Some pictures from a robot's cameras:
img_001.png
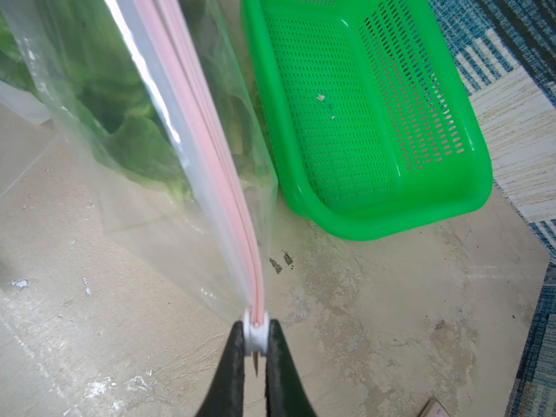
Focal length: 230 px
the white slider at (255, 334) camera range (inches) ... 3.4
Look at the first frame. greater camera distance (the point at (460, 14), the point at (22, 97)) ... point at (460, 14)
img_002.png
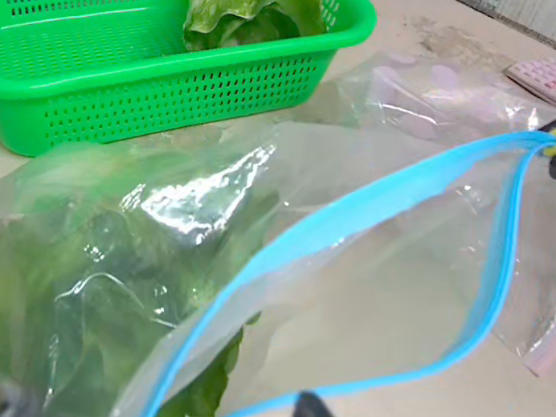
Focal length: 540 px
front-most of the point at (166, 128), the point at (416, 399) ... point at (416, 399)
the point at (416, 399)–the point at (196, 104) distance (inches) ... 9.8
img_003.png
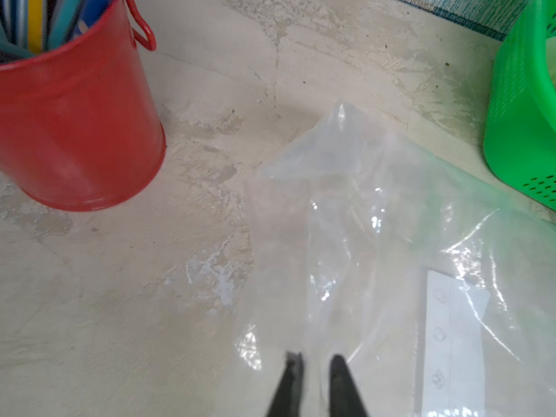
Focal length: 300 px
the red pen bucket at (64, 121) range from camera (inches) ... 5.4
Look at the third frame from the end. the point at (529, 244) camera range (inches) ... 19.2
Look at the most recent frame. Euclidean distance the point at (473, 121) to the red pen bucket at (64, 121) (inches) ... 13.3
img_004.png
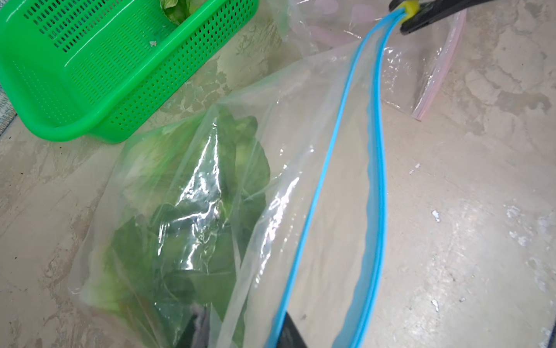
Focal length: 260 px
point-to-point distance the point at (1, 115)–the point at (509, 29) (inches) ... 29.1
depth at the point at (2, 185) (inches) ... 13.2
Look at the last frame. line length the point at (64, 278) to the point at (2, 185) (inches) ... 7.3
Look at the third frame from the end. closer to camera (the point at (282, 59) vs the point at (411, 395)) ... point at (411, 395)
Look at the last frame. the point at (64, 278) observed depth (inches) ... 11.5
